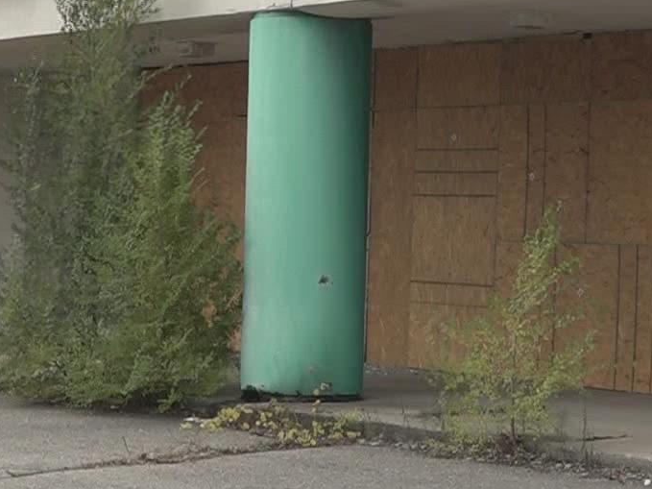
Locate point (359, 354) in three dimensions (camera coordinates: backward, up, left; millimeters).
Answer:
(-16630, -958, -291)

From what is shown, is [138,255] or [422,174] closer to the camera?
[138,255]

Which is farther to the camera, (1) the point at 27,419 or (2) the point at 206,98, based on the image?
(2) the point at 206,98

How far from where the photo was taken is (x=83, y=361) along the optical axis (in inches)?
647

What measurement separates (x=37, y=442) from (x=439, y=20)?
226 inches

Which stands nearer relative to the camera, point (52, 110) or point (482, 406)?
point (482, 406)

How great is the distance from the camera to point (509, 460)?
13720 mm

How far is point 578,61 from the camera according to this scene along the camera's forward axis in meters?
18.8

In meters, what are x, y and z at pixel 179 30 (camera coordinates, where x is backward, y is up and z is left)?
(-18.42, 2.07, 1.42)

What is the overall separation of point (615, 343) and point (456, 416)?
4.50 metres

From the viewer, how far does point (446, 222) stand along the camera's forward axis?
66.2ft

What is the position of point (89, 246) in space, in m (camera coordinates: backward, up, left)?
(-16.63, -0.02, 2.06)

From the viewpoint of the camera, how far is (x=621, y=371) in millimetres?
18227

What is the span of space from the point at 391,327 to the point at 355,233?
435cm

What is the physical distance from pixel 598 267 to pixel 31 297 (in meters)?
5.47

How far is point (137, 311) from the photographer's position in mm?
16241

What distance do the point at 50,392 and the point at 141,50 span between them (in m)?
3.20

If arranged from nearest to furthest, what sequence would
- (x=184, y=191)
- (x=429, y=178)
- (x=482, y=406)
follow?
1. (x=482, y=406)
2. (x=184, y=191)
3. (x=429, y=178)

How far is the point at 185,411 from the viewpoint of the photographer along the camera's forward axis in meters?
16.6

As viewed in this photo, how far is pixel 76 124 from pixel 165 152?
2.86ft

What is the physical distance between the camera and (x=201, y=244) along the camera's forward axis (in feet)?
54.5

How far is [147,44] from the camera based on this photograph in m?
17.6

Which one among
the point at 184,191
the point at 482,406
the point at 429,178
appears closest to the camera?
the point at 482,406
